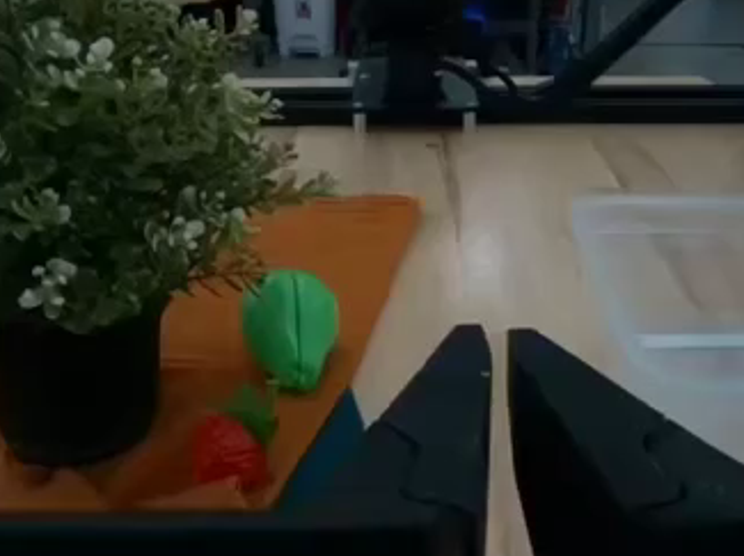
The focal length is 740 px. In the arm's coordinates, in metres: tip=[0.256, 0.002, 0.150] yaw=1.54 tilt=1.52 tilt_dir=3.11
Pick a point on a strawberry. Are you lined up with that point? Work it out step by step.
Strawberry: at (232, 445)
Where the gripper would land if lowered vertically: below the picture
Error right in the picture ≈ -0.089 m
Error up in the picture ≈ 0.146 m
Picture right, in the arm's axes = (cos(yaw), sin(yaw)) = (cos(1.54), sin(1.54)) = (0.031, 1.000)
Picture up, in the arm's axes = (-sin(yaw), cos(yaw)) = (-1.000, 0.031)
Move = error right × picture right + error up × picture up = -0.089 × (0.031, 1.000) + 0.146 × (-1.000, 0.031) = (-0.149, -0.084) m
New position = tip + move = (0.256, 0.002) + (-0.149, -0.084) = (0.107, -0.082) m
Length of the move = √((-0.149)² + (-0.084)²) = 0.171 m
Lined up (within 0.02 m)? 0.171 ≥ 0.02, so no
